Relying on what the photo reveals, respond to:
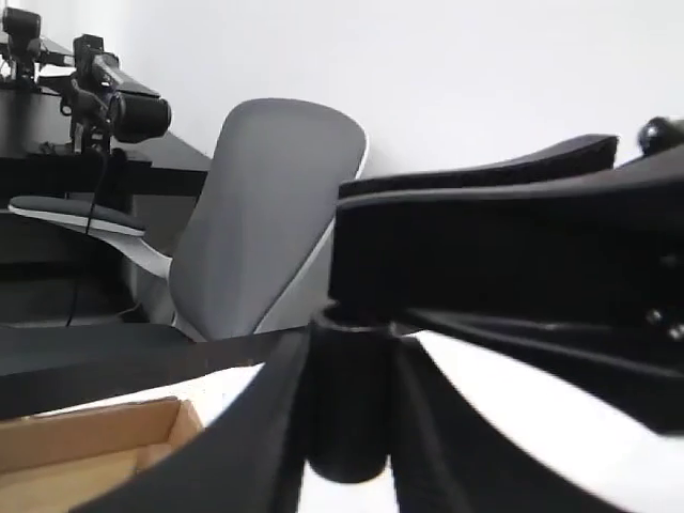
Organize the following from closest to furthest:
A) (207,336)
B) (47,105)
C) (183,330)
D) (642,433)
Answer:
(642,433), (207,336), (183,330), (47,105)

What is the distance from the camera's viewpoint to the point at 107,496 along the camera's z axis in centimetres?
6.0

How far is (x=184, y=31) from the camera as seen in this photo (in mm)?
1540

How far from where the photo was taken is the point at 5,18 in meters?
1.48

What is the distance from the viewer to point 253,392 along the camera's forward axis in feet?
0.29

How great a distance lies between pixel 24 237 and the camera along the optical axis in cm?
203.2

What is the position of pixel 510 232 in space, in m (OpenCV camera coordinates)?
(0.031, 0.000, 0.097)

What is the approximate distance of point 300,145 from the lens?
2.971ft

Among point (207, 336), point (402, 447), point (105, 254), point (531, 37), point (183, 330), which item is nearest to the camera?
point (402, 447)

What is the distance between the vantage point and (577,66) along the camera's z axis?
69.6 cm

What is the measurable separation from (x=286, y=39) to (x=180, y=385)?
2.847 feet

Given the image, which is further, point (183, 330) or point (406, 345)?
point (183, 330)

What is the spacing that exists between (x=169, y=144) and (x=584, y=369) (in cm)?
152.1

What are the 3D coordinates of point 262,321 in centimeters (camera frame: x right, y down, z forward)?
(-12.7, 13.8, 82.9)

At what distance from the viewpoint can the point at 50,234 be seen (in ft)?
6.96

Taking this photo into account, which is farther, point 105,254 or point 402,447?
point 105,254

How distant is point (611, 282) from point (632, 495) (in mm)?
534

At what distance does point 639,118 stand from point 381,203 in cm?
66.1

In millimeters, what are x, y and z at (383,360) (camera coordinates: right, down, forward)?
(8, 25, 103)

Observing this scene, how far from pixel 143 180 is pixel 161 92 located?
0.55 m

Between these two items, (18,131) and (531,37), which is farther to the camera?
(18,131)

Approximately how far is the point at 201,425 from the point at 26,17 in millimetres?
1548

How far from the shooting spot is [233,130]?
108.5 centimetres
